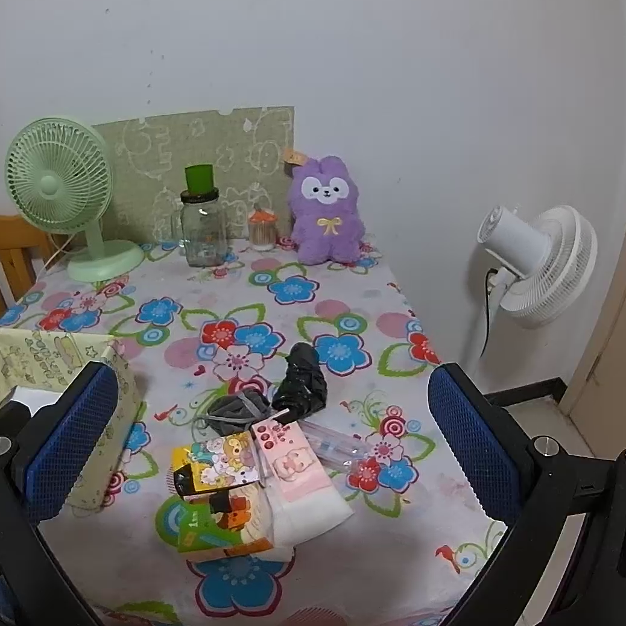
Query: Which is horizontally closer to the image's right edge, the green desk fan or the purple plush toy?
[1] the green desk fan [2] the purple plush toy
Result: [2]
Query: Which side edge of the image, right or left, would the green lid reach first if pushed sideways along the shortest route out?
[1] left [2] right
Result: [1]
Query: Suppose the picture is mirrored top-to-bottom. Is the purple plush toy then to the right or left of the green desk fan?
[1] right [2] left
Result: [1]
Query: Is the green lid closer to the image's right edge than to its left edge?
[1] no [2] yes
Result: [1]
